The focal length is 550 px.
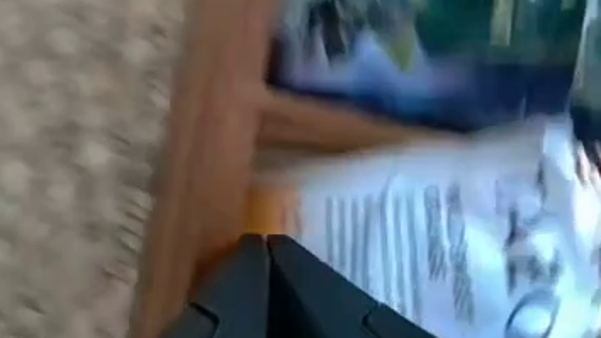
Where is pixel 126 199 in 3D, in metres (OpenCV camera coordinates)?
(-0.046, 0.008, 0.139)

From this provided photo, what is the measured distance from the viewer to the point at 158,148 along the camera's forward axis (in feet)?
0.471

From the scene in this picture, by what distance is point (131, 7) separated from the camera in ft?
0.469

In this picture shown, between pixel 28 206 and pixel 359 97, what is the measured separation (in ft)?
0.276

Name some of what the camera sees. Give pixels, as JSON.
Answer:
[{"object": "tea sachets", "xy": [466, 75]}, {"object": "white printed sachet", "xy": [483, 277]}]

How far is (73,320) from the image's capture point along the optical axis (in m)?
0.131

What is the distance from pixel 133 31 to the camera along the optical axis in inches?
5.61

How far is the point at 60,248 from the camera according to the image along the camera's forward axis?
131mm

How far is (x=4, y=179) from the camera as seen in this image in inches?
4.95

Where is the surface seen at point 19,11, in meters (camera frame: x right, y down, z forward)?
(-0.072, -0.040, 0.130)

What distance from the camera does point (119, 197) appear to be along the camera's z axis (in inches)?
5.44

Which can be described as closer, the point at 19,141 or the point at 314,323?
the point at 314,323

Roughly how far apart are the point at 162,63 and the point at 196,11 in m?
0.017

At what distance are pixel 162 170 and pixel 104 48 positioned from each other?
0.118 feet

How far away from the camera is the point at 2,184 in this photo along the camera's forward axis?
126 mm
